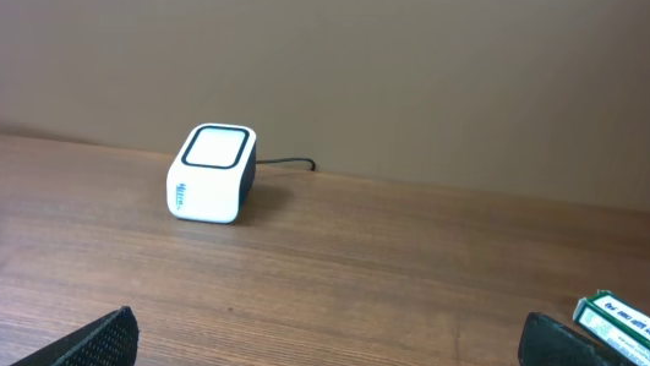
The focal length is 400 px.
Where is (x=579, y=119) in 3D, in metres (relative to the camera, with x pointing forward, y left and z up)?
(0.543, -0.353, 0.088)

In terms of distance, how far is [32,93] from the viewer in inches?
26.66

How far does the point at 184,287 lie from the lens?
37.9cm

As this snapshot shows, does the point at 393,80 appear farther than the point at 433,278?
Yes

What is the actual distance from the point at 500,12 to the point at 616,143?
24.9cm

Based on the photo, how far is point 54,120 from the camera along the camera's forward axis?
0.693 metres

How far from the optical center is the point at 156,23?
590 mm

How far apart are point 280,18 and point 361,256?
0.347 metres

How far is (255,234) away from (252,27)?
0.300 meters

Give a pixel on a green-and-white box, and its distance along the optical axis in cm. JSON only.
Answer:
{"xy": [633, 327], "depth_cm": 32.7}

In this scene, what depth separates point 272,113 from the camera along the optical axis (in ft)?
2.029

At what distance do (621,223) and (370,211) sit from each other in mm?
352

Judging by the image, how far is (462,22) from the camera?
0.518 m

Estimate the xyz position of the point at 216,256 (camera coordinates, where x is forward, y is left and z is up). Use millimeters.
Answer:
(427, 117, -79)

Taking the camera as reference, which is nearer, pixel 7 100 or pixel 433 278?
pixel 433 278

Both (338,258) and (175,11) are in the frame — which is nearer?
(338,258)

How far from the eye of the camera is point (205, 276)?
15.59 inches

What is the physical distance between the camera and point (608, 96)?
1.718 feet
